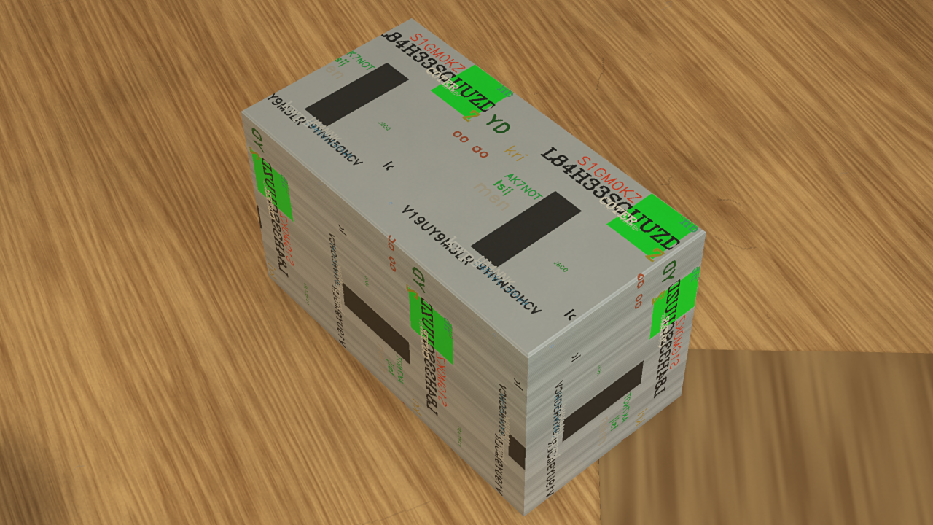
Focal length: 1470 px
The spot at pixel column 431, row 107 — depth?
The spot at pixel column 431, row 107 sits about 438 millimeters away.

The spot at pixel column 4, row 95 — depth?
The spot at pixel column 4, row 95 sits about 560 millimeters away.

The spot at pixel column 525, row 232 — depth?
The spot at pixel column 525, row 232 sits about 403 millimeters away.

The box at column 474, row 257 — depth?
The box at column 474, row 257 sits about 397 millimeters away.

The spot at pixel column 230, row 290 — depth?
The spot at pixel column 230, row 290 sits about 491 millimeters away.

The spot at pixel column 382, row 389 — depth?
The spot at pixel column 382, row 389 sits about 462 millimeters away.

